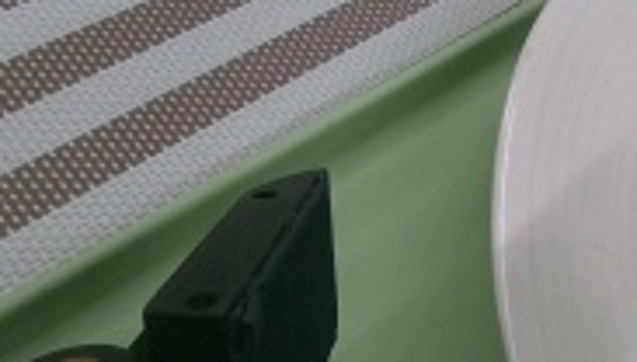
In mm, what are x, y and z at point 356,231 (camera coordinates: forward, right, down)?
(155, 8, 10)

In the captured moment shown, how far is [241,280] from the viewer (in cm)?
7.4

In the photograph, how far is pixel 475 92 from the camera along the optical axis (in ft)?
0.571

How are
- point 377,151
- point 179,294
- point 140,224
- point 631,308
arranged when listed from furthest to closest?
point 377,151 → point 140,224 → point 631,308 → point 179,294

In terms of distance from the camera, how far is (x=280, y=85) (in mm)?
174

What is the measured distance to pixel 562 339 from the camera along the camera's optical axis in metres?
0.111

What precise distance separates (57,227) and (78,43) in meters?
0.043

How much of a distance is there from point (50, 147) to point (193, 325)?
10.2cm

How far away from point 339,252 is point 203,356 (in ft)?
0.274

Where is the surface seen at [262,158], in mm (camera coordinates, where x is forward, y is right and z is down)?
(147, -10, -4)

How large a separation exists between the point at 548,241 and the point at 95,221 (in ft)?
0.282

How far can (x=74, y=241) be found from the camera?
153 millimetres

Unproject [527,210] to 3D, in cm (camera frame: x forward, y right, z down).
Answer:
(12.0, 3.4, 0.5)

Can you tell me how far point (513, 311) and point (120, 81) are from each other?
3.95 inches

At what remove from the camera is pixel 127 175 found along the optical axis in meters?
0.160

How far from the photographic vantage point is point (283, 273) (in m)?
0.081

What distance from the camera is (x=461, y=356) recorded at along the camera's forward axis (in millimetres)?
144

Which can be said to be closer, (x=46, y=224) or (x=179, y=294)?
(x=179, y=294)

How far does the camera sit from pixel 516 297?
112mm

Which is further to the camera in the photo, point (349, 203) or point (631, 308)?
point (349, 203)

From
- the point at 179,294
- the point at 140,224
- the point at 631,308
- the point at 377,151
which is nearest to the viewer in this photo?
the point at 179,294

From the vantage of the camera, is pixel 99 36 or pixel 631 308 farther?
pixel 99 36

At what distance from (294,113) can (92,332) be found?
0.201 feet
